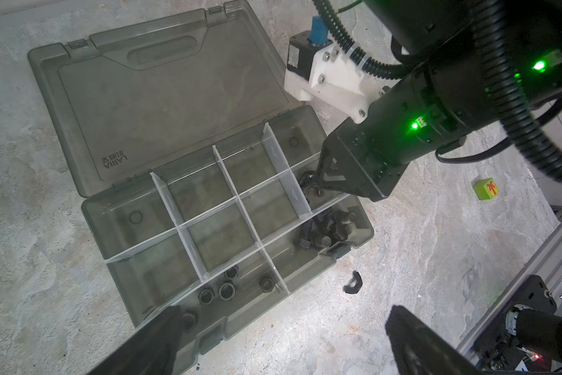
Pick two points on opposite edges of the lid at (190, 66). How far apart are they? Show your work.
True size ≈ 30.6 cm
Opposite edges: (54, 125), (266, 34)
Size in the image = sqrt((266 - 54)^2 + (125 - 34)^2) = 231 px
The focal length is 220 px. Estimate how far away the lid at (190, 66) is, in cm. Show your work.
Depth = focal length * true size / size in the image = 220 * 30.6 / 231 = 29.1 cm
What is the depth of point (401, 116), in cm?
17.0
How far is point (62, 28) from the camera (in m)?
0.293
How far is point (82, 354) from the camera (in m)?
0.244
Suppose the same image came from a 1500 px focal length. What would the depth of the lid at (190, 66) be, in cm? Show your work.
Depth = focal length * true size / size in the image = 1500 * 30.6 / 231 = 198.7 cm
